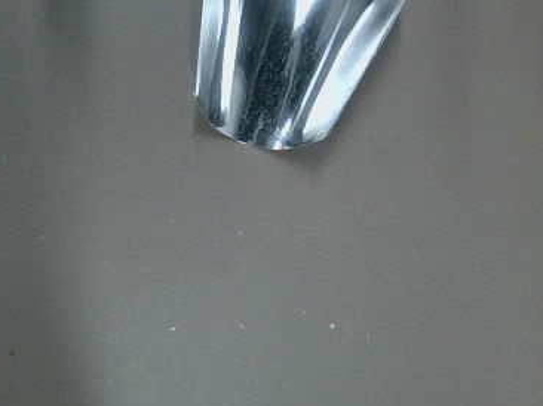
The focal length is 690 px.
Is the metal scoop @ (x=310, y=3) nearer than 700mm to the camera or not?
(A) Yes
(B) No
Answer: A
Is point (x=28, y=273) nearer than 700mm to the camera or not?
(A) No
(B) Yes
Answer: B
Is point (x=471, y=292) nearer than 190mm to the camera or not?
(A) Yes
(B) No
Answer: B
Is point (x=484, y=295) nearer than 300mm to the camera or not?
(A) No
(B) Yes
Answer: A
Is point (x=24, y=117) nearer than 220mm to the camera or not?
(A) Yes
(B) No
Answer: B
